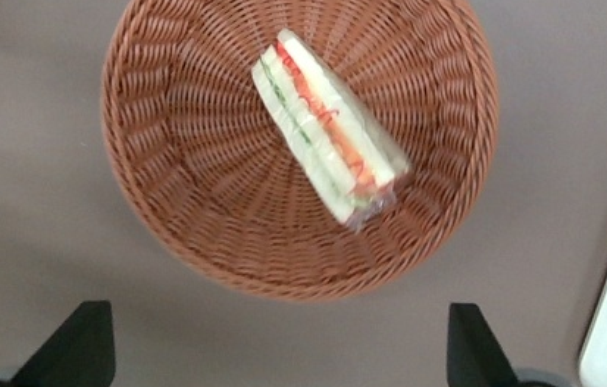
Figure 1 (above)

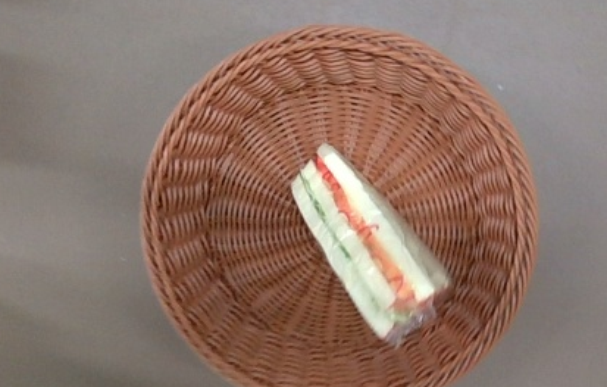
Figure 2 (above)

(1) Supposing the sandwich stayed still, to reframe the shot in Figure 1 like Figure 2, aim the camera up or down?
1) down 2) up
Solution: 2
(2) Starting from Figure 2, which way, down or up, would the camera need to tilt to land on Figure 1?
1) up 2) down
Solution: 2
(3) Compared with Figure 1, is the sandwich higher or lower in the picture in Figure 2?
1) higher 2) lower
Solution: 2
